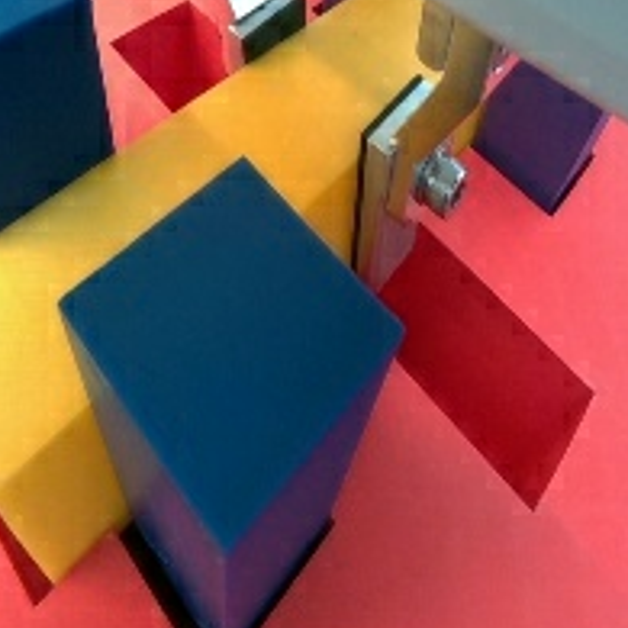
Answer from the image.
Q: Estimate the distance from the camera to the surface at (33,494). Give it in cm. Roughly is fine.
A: approximately 8 centimetres
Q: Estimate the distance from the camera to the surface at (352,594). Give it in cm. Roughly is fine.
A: approximately 10 centimetres
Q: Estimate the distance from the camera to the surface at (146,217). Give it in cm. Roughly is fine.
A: approximately 10 centimetres
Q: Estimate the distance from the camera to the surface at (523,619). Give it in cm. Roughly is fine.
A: approximately 10 centimetres
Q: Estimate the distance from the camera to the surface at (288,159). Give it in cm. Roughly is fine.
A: approximately 11 centimetres
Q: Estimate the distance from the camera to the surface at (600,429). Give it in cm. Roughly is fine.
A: approximately 13 centimetres
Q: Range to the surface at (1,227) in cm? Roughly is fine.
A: approximately 9 centimetres
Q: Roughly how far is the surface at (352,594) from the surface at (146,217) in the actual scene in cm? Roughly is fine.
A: approximately 7 centimetres
